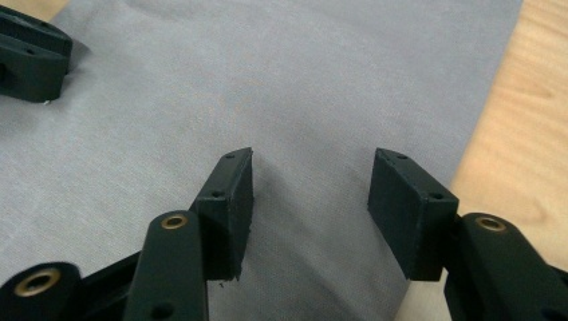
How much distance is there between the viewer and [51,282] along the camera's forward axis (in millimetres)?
52

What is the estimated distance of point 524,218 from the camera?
0.355 feet

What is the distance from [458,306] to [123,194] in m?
0.100

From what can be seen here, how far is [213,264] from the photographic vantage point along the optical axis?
0.071 metres

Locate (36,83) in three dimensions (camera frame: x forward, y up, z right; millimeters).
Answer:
(125, 33, -106)

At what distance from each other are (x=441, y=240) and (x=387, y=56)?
110 mm

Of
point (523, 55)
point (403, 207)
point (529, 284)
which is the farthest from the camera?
point (523, 55)

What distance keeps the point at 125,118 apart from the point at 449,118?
0.462ft

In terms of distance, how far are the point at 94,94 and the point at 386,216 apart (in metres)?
0.134

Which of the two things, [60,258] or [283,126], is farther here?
[283,126]

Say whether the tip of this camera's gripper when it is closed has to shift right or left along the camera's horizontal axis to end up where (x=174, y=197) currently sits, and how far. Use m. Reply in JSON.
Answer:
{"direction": "left", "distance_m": 0.045}

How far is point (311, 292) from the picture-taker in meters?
0.082

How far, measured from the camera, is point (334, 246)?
8.8 centimetres

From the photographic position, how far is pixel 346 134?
0.112 m

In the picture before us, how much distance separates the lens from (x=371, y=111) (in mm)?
132

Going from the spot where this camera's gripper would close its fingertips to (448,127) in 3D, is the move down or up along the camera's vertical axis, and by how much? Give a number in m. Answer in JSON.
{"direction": "up", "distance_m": 0.021}

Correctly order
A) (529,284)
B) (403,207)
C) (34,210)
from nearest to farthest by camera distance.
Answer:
(529,284), (403,207), (34,210)

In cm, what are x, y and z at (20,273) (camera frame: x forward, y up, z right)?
(5.4, -2.1, -4.9)

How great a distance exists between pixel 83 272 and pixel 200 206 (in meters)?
0.049

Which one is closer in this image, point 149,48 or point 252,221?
point 252,221

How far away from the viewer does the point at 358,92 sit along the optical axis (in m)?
0.138

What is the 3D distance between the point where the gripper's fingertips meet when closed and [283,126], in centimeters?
2.2

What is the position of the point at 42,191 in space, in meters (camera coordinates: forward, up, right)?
(0.098, -0.011, -0.082)

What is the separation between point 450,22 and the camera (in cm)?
16.5

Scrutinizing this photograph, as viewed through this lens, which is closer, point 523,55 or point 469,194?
point 469,194

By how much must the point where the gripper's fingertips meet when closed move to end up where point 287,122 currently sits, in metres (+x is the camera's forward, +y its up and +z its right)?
(0.005, 0.022, -0.007)

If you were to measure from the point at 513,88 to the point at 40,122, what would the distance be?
21.4cm
